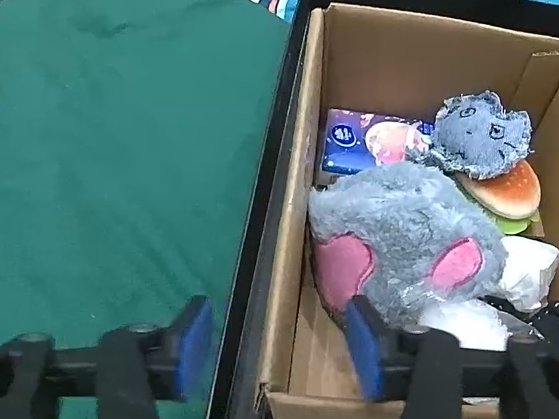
Compute the norm of the vector from the green cloth at (54, 167) to the plush at (397, 234).
a: 44.0 cm
b: 15.0 cm
c: 25.7 cm
c
Set the gripper width for the plush at (397, 234): how wide is it?
a: 5.4 cm
b: 8.2 cm
b
Hey, which is nearer the camera, the green cloth at (54, 167) or the plush at (397, 234)?
a: the green cloth
b: the plush
b
